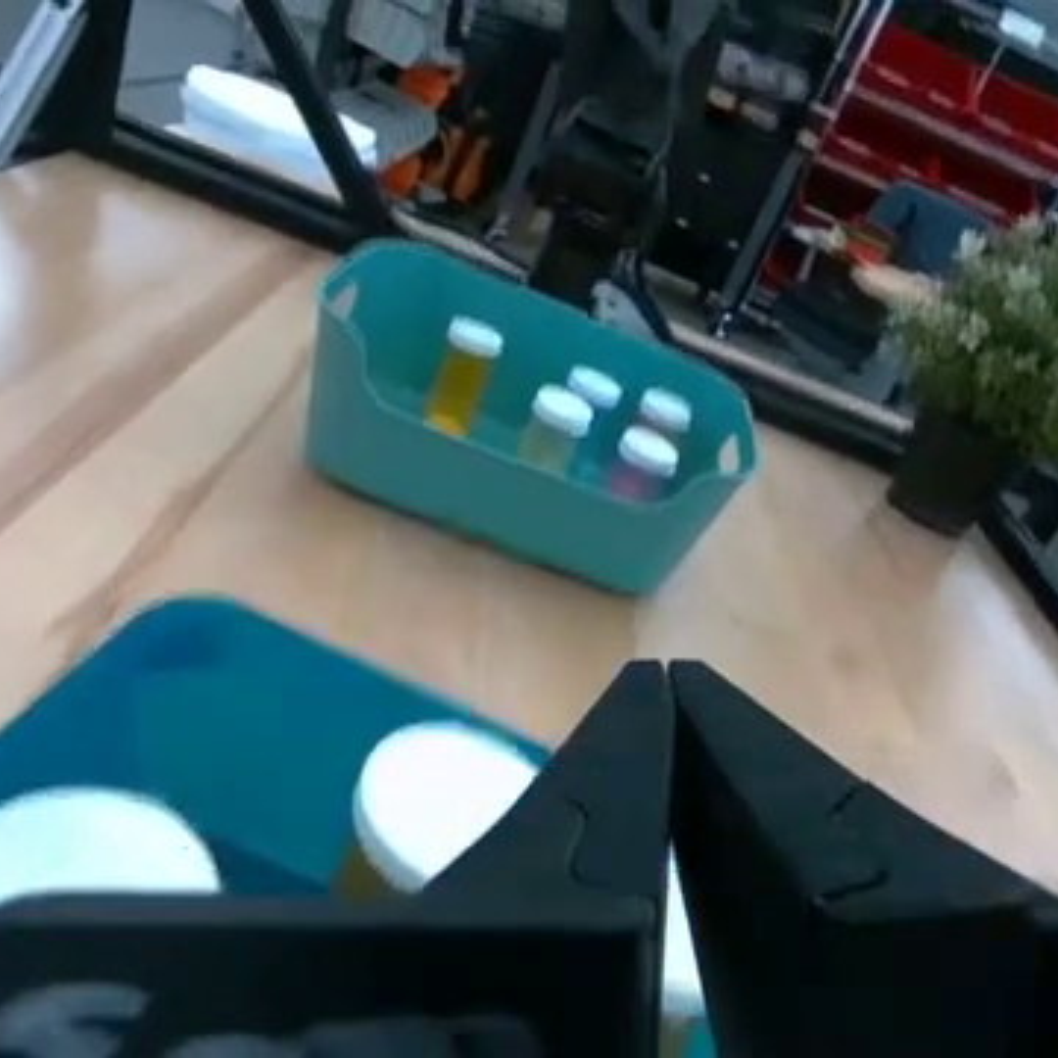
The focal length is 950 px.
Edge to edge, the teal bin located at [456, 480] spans 0.18 meters.
